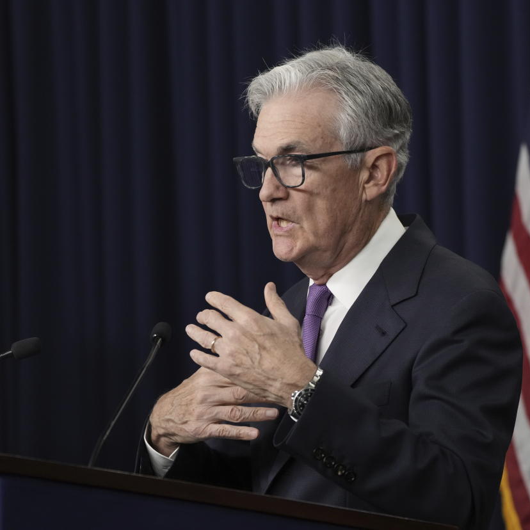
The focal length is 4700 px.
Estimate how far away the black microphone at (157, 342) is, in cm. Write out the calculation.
Edge pixels: (165, 322), (93, 467)
Physical size parallel to the image plane ≈ 19.4 cm
Apparent size = √((165 - 93)² + (467 - 322)²) = 162 px
Distance = focal length · physical size / apparent size = 4700 · 19.4 / 162 = 562.8 cm
